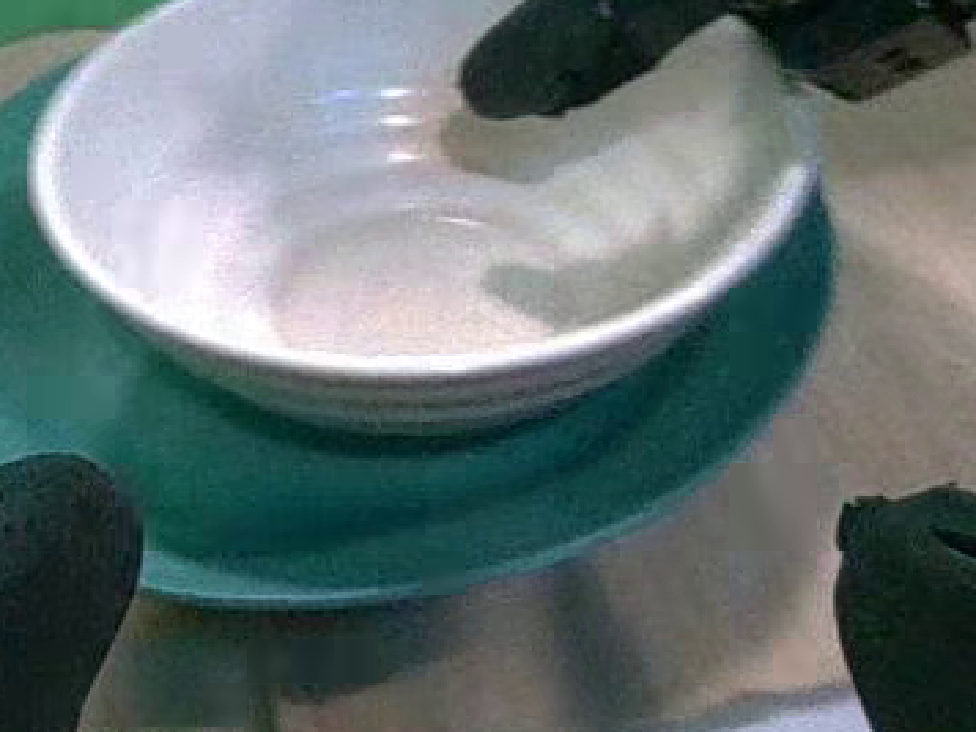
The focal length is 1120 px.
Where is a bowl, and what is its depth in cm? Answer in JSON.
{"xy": [264, 171], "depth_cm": 27.0}
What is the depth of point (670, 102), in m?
0.24
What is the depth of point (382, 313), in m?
0.26
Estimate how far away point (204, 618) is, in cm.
21.8
